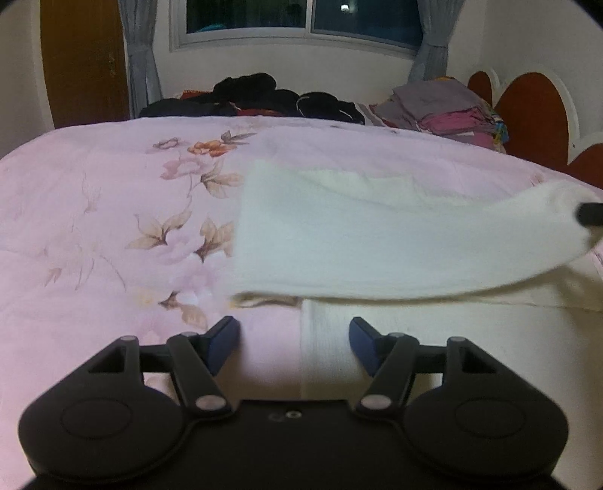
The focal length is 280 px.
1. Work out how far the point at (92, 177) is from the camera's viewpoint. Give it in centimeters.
It's about 27.6 centimeters away.
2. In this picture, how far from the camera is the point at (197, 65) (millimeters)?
It's about 1469 millimeters away.
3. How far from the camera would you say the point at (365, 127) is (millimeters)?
The camera is 437 millimeters from the point at (365, 127).
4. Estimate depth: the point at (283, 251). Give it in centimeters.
20.2 centimeters, roughly.
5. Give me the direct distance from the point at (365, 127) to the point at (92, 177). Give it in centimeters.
Best guess: 42.6 centimeters.
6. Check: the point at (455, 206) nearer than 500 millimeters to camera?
yes
